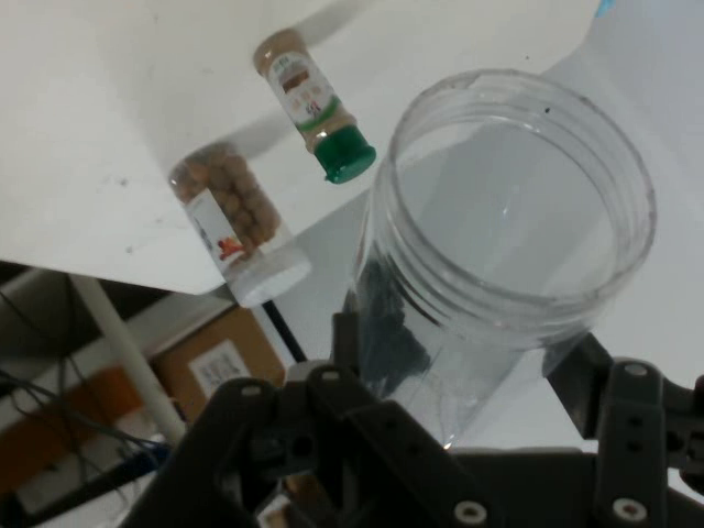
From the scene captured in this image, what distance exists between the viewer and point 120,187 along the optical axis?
497mm

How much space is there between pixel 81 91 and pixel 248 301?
19.7 cm

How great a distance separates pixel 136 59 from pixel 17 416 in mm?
1068

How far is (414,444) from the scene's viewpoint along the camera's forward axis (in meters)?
0.107

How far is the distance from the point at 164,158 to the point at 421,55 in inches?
9.69

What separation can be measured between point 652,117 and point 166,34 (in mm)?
828

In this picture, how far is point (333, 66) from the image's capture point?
0.516 metres

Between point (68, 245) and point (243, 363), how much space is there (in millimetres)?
877

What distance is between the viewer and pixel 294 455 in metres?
0.138

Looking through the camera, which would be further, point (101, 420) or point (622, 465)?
point (101, 420)

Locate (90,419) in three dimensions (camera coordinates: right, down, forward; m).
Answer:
(-0.474, 0.285, 1.216)

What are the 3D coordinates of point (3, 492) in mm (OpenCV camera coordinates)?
(-641, 423, 1232)

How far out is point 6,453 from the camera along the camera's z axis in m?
1.240

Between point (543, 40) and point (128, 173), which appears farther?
point (543, 40)

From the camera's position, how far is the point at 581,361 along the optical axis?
161 mm

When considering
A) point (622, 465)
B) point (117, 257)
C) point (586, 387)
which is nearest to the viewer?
point (622, 465)

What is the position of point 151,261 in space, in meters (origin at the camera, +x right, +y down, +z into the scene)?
(-0.201, -0.002, 0.665)

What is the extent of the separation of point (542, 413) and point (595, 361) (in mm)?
960

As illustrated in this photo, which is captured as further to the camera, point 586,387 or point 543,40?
point 543,40

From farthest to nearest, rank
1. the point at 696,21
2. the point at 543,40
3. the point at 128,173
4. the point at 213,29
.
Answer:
1. the point at 696,21
2. the point at 543,40
3. the point at 128,173
4. the point at 213,29

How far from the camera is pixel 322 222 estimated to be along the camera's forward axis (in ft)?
3.772

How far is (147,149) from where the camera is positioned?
0.470m

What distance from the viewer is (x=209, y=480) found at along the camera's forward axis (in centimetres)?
10.9
